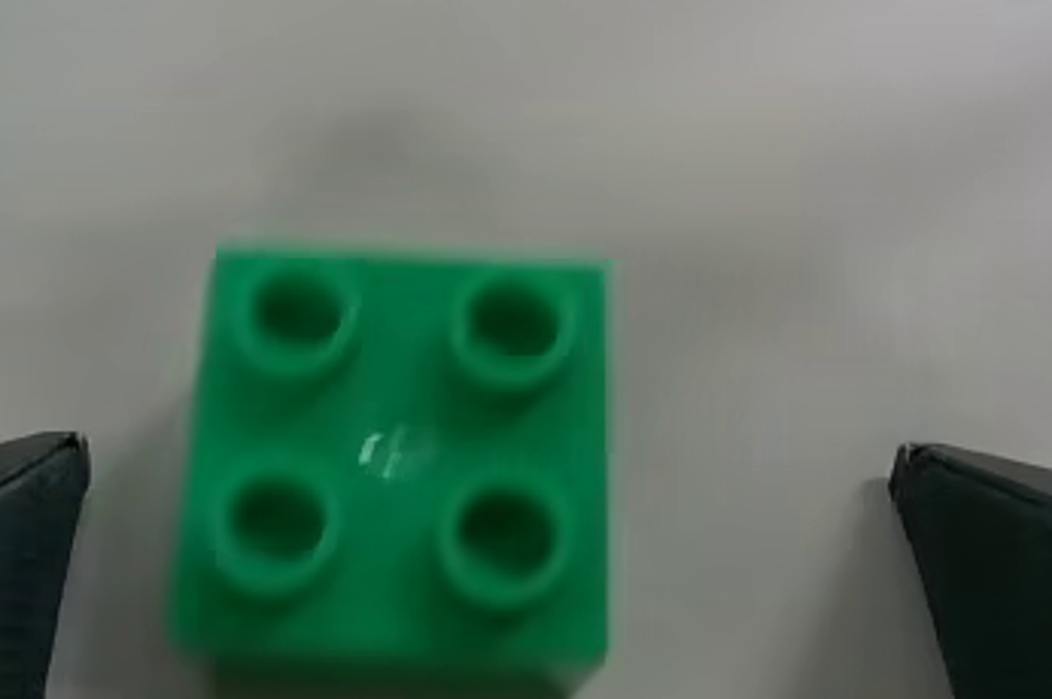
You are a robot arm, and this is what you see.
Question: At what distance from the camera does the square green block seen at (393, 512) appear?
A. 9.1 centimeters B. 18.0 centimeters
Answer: A

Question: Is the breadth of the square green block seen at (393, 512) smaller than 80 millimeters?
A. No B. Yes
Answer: B

